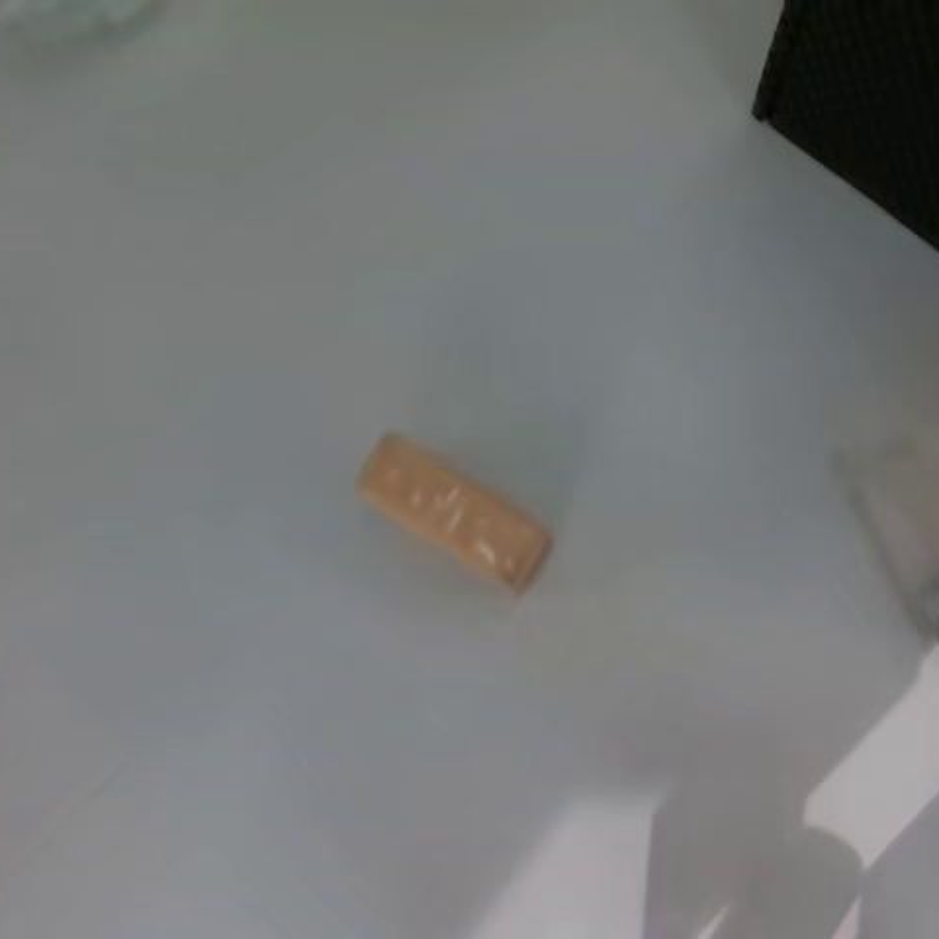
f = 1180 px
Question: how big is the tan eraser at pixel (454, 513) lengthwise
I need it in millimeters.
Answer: Roughly 33 millimetres.

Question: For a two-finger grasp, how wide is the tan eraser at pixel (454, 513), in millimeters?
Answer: Roughly 12 millimetres.

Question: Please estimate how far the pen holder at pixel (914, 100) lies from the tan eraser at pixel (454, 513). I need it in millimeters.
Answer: Roughly 92 millimetres.

